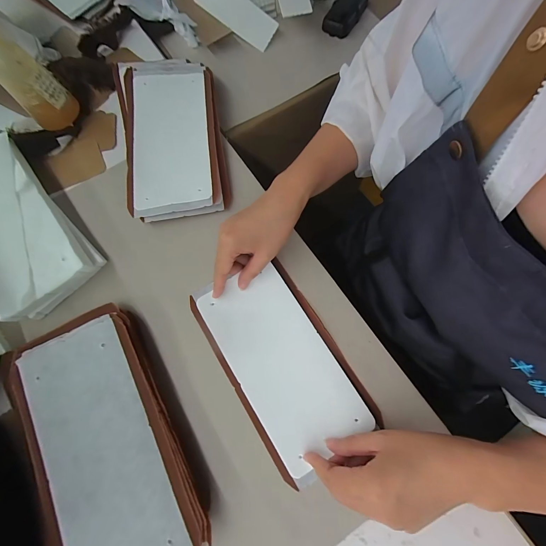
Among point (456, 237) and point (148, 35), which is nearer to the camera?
point (456, 237)

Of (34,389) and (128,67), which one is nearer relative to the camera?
(34,389)

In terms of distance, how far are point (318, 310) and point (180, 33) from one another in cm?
54.0

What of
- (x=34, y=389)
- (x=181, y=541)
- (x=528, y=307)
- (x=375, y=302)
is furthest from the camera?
(x=375, y=302)

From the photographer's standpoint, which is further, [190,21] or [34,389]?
[190,21]

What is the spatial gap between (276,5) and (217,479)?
2.435ft

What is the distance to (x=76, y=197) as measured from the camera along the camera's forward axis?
1.306 feet

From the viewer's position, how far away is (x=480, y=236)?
202 millimetres

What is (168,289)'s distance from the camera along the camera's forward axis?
1.242 feet

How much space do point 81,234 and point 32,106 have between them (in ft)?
0.638

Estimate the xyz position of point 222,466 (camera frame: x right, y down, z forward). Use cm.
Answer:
(-5.7, 21.7, 31.1)

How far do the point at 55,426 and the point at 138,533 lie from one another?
5.28 inches

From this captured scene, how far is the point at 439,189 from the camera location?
0.235 m

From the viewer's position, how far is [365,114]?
0.335 metres

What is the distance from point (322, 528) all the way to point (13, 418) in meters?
0.373

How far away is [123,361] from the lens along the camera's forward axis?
0.311 metres

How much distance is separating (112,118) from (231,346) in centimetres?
40.2

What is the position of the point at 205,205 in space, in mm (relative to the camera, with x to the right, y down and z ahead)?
(-92, -91, 375)

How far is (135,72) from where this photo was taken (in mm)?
429

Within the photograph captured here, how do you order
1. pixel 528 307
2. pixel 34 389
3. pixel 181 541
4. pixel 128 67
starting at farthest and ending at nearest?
pixel 128 67 → pixel 34 389 → pixel 181 541 → pixel 528 307

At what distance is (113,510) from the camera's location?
0.877 feet

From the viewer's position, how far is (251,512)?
29.8cm

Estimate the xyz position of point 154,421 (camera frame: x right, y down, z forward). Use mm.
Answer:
(-126, 159, 295)
